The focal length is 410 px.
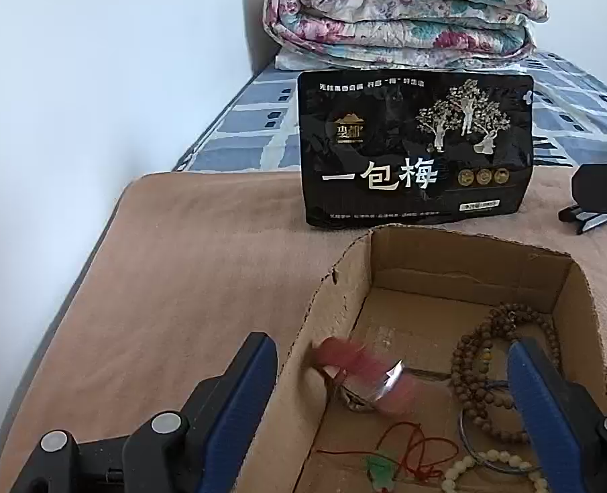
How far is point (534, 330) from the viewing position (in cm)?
27.2

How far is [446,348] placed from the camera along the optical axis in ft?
0.90

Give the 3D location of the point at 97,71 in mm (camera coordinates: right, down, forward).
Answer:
(-247, -193, 404)

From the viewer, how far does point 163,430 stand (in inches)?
3.13

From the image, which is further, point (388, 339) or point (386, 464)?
point (388, 339)

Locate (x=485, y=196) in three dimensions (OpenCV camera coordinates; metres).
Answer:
(0.182, -0.051, 0.385)

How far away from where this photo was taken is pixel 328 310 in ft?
0.87

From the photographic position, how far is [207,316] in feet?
1.08

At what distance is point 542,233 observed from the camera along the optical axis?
0.38 meters

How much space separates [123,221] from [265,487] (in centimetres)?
35.3

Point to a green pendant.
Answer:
(388, 473)

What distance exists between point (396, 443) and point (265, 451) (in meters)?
0.09

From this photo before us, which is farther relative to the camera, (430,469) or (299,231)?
(299,231)

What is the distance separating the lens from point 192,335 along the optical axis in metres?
0.32

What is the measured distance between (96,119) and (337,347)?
37.4 centimetres

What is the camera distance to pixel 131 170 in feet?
1.66

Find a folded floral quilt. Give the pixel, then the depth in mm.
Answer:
[401,10], 889 mm

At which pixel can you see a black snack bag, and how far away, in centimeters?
(418, 151), 37.1 centimeters

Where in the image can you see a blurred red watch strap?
[367, 372]

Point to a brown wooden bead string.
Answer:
(481,366)

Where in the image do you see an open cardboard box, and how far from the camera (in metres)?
(579, 312), 0.229 metres

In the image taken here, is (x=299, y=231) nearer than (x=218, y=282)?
No

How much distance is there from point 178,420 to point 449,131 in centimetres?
35.7
